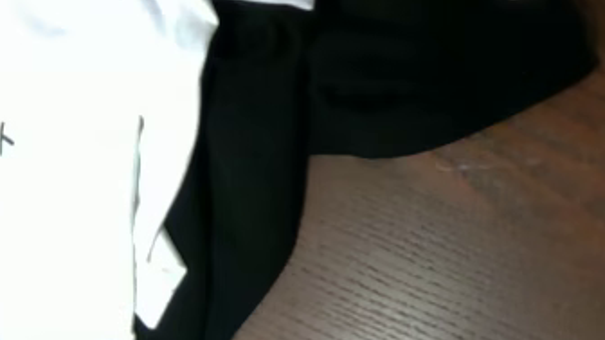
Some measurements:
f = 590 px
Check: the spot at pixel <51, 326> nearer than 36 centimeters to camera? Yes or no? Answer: yes
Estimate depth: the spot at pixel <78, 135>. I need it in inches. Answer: 9.7 inches
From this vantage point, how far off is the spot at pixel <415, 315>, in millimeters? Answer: 229 millimeters
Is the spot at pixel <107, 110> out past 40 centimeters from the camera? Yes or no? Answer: no
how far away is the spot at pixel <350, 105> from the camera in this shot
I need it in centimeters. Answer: 21.7 centimeters
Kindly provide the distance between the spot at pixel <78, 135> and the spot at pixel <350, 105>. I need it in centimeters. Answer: 10.8 centimeters
